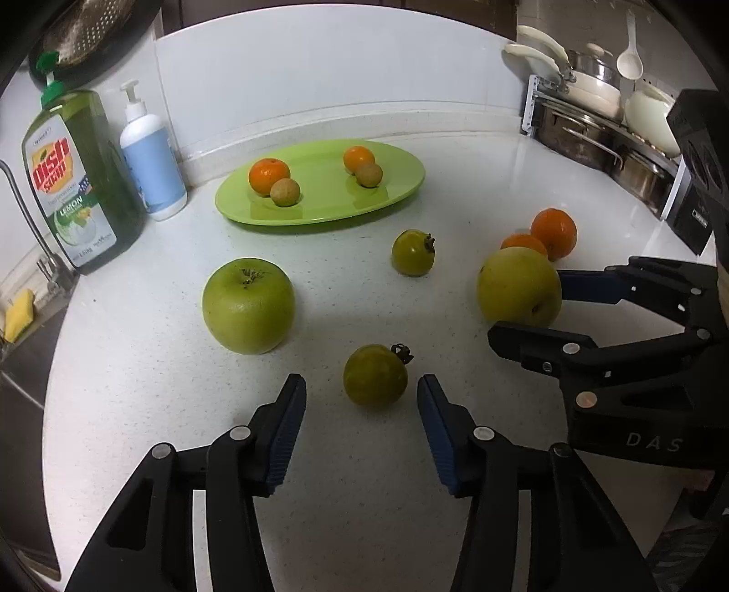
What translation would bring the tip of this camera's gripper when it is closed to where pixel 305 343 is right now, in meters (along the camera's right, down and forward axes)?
(-0.030, -0.016, 0.021)

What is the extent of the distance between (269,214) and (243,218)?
0.023 metres

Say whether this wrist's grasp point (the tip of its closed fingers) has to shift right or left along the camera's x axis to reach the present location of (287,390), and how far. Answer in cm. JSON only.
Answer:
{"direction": "left", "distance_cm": 2.7}

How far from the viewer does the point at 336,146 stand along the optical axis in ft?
1.069

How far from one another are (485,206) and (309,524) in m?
0.286

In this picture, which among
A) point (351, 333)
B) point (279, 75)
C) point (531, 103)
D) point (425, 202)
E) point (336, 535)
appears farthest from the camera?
point (531, 103)

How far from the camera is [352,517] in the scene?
0.305 feet

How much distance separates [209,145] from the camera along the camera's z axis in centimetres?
30.6

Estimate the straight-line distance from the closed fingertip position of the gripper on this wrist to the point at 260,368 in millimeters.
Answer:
55

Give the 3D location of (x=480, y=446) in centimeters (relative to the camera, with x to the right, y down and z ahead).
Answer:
(3.3, 3.8, 6.6)

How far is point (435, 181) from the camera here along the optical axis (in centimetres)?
28.2

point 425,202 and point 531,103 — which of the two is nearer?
point 425,202

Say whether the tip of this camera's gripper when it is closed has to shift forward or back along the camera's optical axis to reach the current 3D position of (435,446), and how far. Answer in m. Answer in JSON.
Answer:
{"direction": "back", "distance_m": 0.048}

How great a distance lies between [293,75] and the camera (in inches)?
11.26

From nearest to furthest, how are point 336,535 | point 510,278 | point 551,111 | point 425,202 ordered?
point 336,535, point 510,278, point 425,202, point 551,111

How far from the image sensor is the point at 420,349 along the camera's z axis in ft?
0.477

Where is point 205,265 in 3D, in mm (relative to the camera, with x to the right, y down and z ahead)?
(-127, -36, 202)

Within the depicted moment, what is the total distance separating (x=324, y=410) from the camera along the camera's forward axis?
0.413 feet

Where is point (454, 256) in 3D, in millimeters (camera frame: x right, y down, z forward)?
(68, -39, 195)

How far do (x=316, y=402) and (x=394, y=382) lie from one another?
0.041 m

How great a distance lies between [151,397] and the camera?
127 millimetres

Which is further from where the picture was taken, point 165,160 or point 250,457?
point 165,160

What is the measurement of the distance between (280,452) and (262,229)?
0.659 ft

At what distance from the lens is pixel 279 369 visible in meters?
0.141

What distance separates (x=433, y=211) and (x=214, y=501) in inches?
9.98

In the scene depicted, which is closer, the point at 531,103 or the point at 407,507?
the point at 407,507

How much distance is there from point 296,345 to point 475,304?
0.110 m
